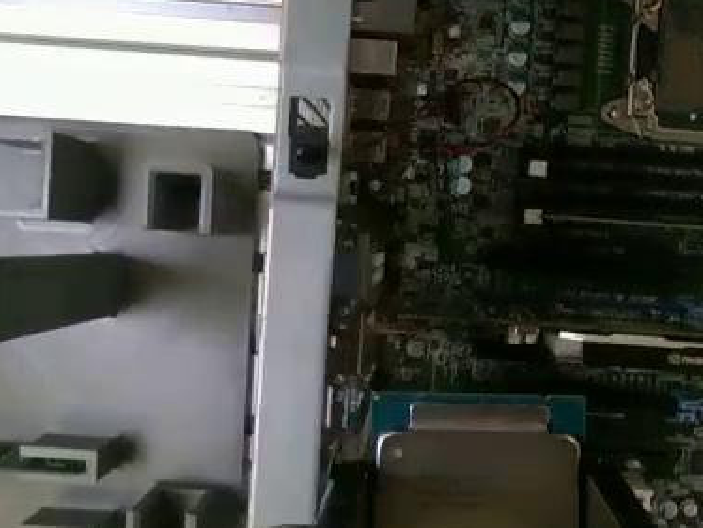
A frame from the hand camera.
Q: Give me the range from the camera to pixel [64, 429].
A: The depth of pixel [64, 429] is 369 mm.
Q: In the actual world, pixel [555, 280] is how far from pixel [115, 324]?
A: Measured point to point, pixel [555, 280] and pixel [115, 324] are 208 mm apart.
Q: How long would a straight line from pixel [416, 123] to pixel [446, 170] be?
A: The estimated distance from pixel [446, 170] to pixel [416, 123] is 25 mm.
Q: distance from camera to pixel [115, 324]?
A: Measured from the camera, pixel [115, 324] is 365 mm away.
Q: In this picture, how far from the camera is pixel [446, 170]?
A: From where the picture was taken, pixel [446, 170] is about 330 mm away.
